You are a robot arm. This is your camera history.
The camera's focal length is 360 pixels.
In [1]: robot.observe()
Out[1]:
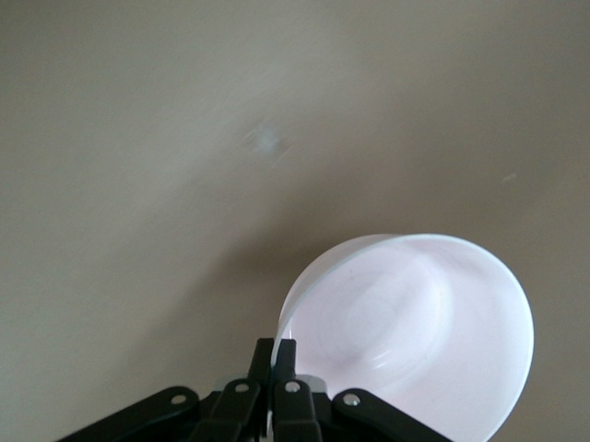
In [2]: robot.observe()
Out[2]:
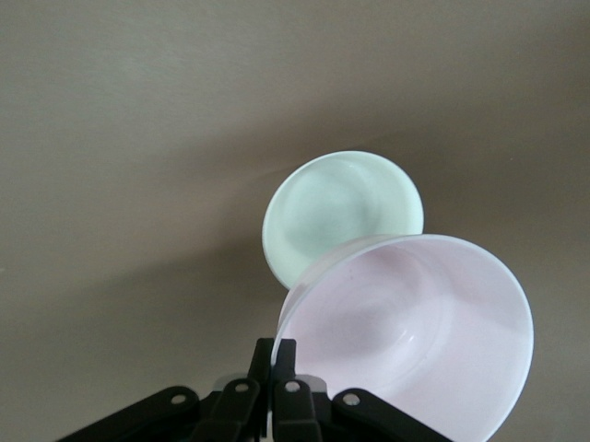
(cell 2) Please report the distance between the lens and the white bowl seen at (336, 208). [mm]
290
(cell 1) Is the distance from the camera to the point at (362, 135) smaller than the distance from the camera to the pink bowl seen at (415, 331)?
No.
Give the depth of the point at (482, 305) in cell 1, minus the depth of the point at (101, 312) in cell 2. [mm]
-114
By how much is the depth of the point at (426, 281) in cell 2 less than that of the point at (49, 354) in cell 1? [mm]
63
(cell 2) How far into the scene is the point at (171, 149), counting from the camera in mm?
262
